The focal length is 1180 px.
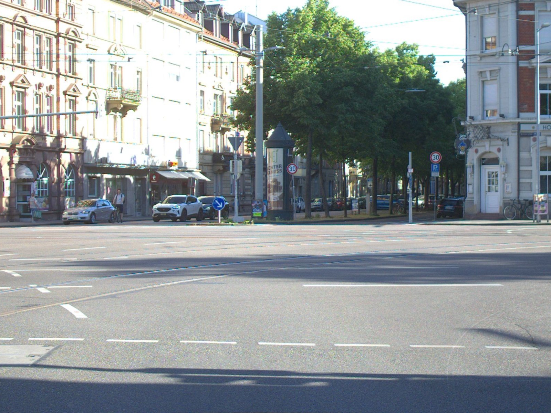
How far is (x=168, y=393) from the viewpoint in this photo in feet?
27.3

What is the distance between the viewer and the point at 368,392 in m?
8.54

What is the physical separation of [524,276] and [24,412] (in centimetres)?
1273

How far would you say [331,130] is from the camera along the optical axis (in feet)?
241

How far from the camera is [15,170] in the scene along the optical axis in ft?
219

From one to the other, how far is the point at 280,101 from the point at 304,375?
204 feet

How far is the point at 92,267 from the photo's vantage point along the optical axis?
2007 centimetres

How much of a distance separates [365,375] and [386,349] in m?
1.55

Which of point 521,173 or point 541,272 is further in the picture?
point 521,173

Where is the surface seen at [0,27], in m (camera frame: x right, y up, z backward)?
(-15.34, 9.92, -65.49)

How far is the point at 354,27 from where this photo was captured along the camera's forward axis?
7036 cm

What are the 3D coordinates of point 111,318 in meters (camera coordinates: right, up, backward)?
(-1.76, -1.20, -12.65)

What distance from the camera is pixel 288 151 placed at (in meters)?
65.1

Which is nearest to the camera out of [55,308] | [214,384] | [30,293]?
[214,384]

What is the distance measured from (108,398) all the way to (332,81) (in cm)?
5893

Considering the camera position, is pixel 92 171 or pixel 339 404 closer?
pixel 339 404

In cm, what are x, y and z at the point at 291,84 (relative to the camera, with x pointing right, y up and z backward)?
(89, 685, -6678)

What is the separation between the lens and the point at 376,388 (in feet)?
29.0

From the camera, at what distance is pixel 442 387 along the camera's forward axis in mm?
8967

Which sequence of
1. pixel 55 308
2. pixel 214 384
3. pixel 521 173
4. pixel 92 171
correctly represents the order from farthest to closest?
pixel 92 171
pixel 521 173
pixel 55 308
pixel 214 384

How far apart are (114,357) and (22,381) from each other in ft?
4.20

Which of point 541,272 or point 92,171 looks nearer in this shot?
point 541,272

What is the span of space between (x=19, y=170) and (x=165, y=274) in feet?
165
